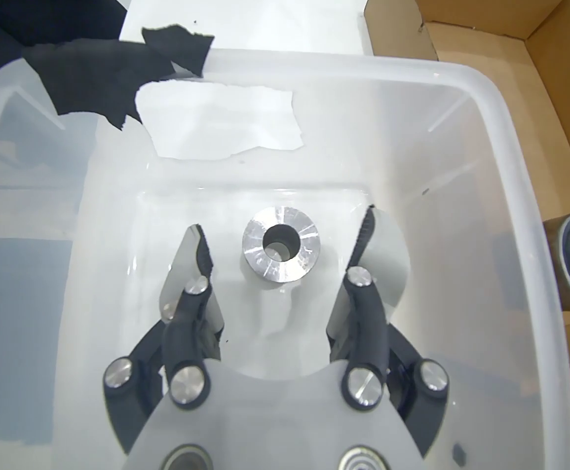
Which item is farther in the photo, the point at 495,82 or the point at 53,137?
the point at 495,82

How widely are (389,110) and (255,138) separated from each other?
6.6 cm

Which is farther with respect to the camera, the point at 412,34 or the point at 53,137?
the point at 412,34

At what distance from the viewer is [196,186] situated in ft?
0.558

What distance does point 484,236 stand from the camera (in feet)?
0.292

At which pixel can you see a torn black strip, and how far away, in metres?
(102, 80), 0.082 metres

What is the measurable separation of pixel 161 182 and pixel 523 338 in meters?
0.208

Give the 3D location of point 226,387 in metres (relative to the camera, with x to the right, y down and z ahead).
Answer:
(-0.014, 0.037, 0.059)

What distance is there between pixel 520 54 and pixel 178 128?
0.368 metres

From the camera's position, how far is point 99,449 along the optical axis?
0.135 m

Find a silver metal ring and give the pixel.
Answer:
(280, 252)

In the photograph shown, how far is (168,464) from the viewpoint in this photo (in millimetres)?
47

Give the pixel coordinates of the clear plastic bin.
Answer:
(517, 168)

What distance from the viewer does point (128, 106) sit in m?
0.093

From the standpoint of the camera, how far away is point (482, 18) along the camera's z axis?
0.695ft

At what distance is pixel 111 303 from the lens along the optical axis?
151 millimetres

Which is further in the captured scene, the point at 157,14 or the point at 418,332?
the point at 157,14

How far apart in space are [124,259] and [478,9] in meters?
0.395

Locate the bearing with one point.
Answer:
[254, 243]

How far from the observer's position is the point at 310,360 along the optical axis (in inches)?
6.07

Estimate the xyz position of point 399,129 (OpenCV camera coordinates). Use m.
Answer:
(0.058, -0.054, 0.116)
